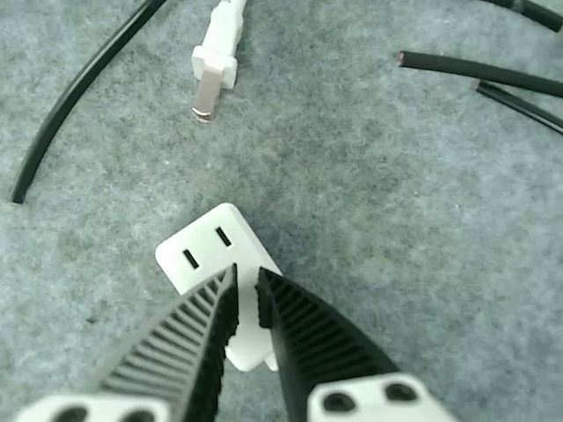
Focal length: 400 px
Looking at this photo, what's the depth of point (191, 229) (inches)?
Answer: 4.5 in or so.
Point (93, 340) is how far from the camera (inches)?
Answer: It's 4.8 in away.
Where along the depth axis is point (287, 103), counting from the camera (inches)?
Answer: I'd say 4.9 in.
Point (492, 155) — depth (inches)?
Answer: Approximately 5.0 in.
